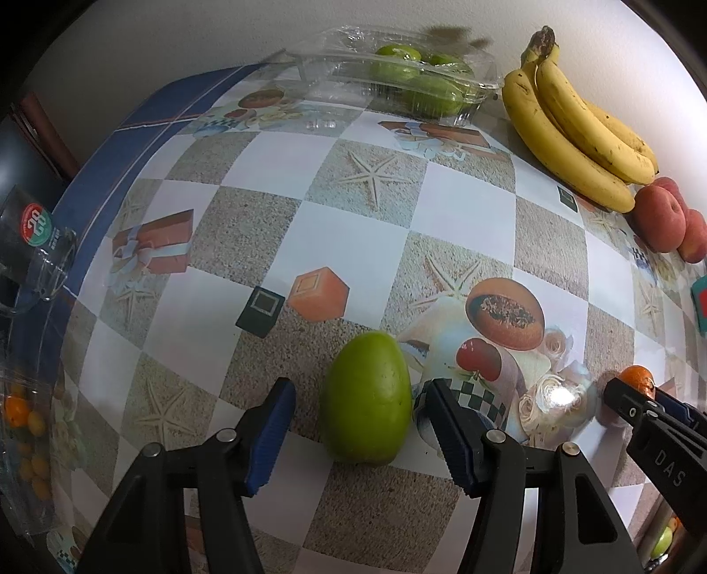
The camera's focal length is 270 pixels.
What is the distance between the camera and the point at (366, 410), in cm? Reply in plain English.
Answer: It's roughly 8.9 cm from the lens.
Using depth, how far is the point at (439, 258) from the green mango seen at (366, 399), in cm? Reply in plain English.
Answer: Looks like 9.1 cm.
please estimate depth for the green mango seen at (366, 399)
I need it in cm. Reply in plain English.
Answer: 9.0 cm from the camera.
